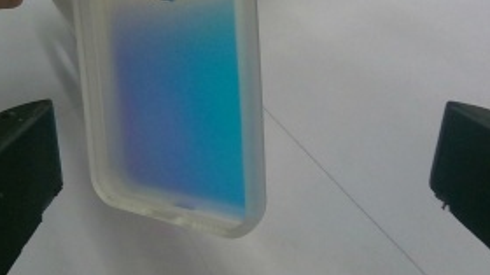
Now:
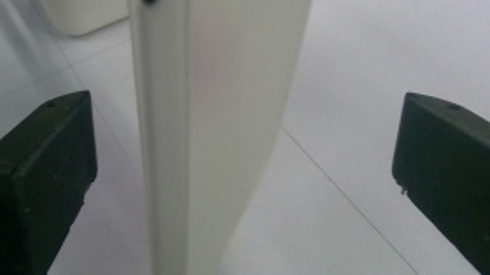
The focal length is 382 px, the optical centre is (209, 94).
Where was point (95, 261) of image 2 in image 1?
[117, 255]
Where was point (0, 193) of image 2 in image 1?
on the gripper
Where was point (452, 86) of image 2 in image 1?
[465, 83]
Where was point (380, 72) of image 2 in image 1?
[388, 75]
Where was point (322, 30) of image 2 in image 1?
[331, 40]
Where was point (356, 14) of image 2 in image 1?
[365, 22]
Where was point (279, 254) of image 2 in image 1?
[279, 249]
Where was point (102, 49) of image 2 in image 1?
hidden
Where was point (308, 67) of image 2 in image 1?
[316, 76]
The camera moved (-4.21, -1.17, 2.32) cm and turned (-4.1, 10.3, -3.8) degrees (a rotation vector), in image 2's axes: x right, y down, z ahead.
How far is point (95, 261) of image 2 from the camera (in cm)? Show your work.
In image 1: (117, 255)
Lens distortion: small
With the camera's turn undone = (117, 255) rotated by (4.1, -10.3, 3.8) degrees = (34, 224)
Disparity in x = 34 − 95 = -61 px
Pixels from centre = 34 − 209 = -175 px
Depth = (focal length × move right − pixels from centre × move ahead) ÷ disparity = (382 × (-4.21) − (-175) × 2.32) ÷ (-61) = (-1608.22 − (-406)) ÷ (-61) = -1202.22 ÷ (-61) = 19.7 cm
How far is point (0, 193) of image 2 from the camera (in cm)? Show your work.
In image 1: it moves with the camera, so can't triangulate
Depth by eye ≈ 6.7 cm
